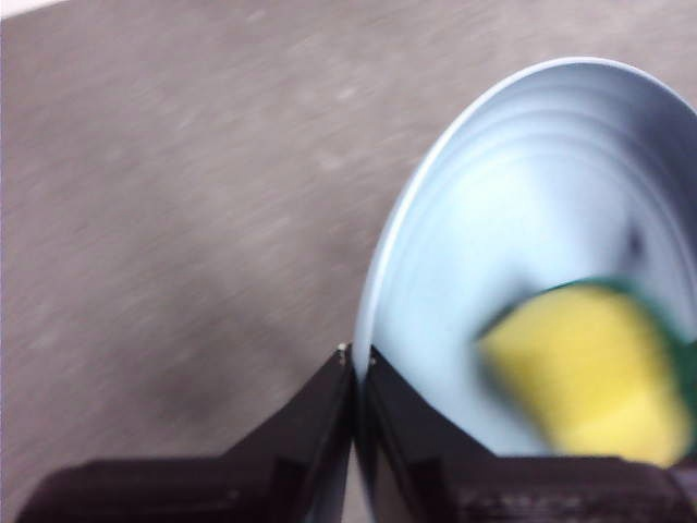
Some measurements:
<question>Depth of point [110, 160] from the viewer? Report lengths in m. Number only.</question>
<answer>0.436</answer>
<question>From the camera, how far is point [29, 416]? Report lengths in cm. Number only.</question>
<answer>32.1</answer>
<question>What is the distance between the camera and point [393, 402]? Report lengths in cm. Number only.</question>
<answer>9.7</answer>
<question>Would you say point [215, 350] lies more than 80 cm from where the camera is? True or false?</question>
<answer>false</answer>
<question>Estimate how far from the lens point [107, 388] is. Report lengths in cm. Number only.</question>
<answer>33.3</answer>
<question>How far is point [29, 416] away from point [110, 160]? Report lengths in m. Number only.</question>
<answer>0.221</answer>
